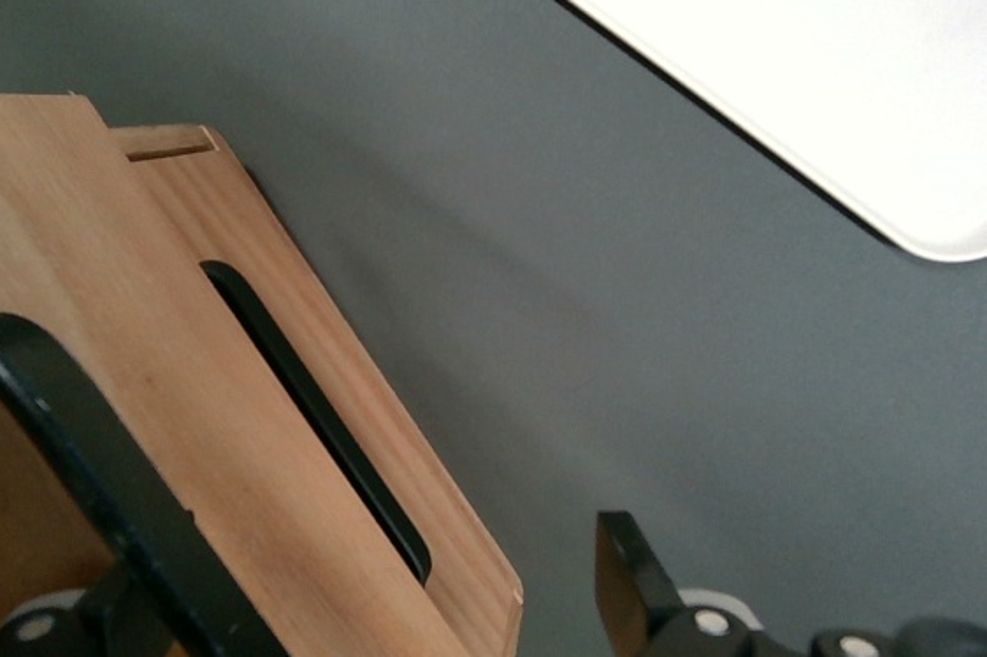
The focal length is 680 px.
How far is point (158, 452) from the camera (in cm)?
17.4
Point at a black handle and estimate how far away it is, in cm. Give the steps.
Pixel: (380, 498)
Edge pixels: (216, 262), (429, 572)
Size in the image = sqrt((429 - 216)**2 + (572 - 262)**2) = 376 px
Real size ~ 15.5 cm
Depth = focal length * real size / size in the image = 680 * 15.5 / 376 = 28.0 cm
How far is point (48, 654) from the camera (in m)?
0.09
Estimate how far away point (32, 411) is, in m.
0.10
